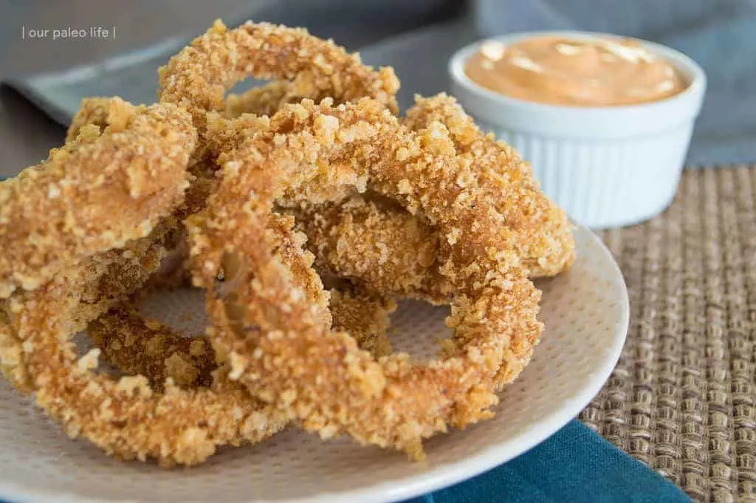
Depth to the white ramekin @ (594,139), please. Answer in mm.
411 mm
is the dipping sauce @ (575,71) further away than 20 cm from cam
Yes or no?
yes
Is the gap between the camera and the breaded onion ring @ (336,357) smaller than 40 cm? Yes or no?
yes
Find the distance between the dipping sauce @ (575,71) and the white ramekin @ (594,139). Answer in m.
0.027 m
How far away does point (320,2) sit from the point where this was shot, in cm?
52.3 cm
